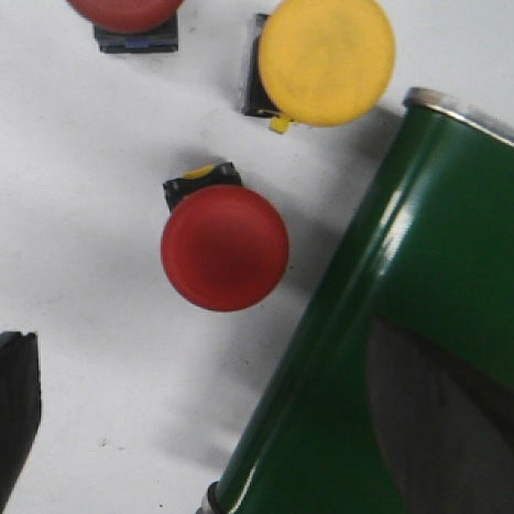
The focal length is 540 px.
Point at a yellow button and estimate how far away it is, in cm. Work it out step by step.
Location: (326, 50)
Edge pixels: (259, 63), (393, 63)
Size in the image = 393 - 259 = 134 px
True size ≈ 3.8 cm
Distance from the camera = focal length * true size / size in the image = 540 * 3.8 / 134 = 15.3 cm
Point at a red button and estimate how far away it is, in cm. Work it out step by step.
Location: (226, 237)
Edge pixels: (161, 248), (287, 248)
Size in the image = 287 - 161 = 126 px
True size ≈ 3.8 cm
Distance from the camera = focal length * true size / size in the image = 540 * 3.8 / 126 = 16.3 cm
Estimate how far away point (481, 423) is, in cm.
7.8
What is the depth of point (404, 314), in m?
0.17
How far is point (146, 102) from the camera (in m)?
0.22
